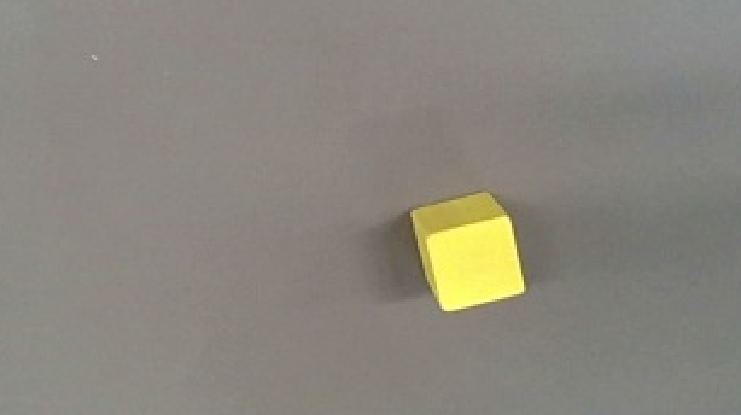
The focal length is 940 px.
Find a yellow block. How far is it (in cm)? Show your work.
Position in the image: (467, 247)
Opposite edges: (456, 198), (480, 301)
Apparent size = √((480 - 456)² + (301 - 198)²) = 106 px
Physical size ≈ 6.2 cm
Depth = focal length × physical size / apparent size = 940 × 6.2 / 106 = 55.0 cm
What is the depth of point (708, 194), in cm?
57.4
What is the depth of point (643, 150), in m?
0.57
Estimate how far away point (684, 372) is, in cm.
59.9
